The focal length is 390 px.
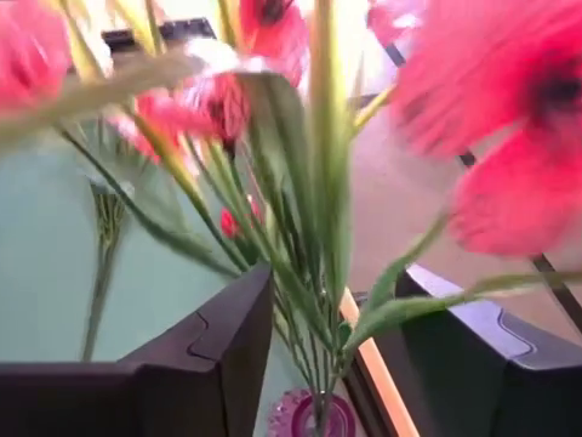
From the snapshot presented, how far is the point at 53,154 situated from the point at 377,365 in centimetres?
39.1

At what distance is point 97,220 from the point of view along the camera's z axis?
1.283 feet

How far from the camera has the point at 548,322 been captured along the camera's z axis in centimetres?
133.8

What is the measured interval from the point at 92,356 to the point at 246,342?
31.6 cm

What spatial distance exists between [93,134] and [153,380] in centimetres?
45.9

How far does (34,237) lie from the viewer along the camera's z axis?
0.378m

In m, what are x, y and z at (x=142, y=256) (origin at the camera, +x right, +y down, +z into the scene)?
(-0.141, 0.036, 0.381)

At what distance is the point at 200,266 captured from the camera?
1.259 ft

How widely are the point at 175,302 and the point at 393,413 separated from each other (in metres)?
0.214

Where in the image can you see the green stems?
(308, 291)

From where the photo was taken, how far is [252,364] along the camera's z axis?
0.080 metres

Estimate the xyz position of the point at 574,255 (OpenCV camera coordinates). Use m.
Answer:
(1.120, 0.146, 1.495)

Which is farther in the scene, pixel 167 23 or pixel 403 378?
pixel 167 23

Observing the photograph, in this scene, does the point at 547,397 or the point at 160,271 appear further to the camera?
the point at 160,271

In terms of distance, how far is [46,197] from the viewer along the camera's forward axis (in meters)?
0.399

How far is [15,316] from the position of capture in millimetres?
342

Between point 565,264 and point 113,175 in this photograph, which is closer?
point 113,175

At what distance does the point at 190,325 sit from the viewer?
7.0 cm
